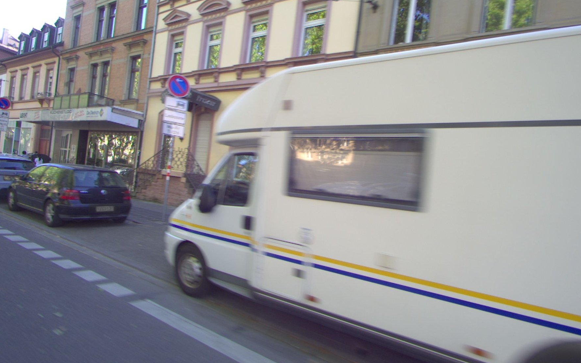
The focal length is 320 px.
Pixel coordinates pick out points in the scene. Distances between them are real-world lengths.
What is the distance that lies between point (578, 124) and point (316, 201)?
1.95m

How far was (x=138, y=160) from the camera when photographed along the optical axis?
16035 millimetres

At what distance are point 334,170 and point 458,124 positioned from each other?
3.58ft

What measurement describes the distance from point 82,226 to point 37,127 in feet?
68.1

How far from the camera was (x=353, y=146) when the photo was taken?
2.95 m

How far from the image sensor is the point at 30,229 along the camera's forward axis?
279 inches

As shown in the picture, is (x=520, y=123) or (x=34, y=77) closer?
(x=520, y=123)

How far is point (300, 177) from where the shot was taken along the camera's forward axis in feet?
10.5

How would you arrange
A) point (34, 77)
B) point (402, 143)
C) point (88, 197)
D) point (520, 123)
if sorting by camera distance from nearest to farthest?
point (520, 123) < point (402, 143) < point (88, 197) < point (34, 77)

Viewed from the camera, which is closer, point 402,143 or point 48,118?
point 402,143

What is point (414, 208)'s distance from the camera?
254 cm

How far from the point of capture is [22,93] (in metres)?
26.0

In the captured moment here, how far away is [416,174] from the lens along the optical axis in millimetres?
2591

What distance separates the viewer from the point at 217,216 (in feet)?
13.1

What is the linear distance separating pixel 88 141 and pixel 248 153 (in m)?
19.1

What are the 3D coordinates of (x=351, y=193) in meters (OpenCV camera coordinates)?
(0.55, 0.11, 2.86)

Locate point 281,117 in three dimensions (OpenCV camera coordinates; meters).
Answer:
(-0.09, -0.63, 3.35)

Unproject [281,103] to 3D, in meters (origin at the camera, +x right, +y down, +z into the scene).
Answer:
(-0.09, -0.77, 3.33)

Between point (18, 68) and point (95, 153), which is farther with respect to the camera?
point (18, 68)

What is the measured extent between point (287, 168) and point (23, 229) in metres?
6.86

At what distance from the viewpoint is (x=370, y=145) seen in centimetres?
287

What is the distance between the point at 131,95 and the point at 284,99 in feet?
56.2

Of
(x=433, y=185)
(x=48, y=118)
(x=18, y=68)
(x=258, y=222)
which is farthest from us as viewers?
(x=18, y=68)
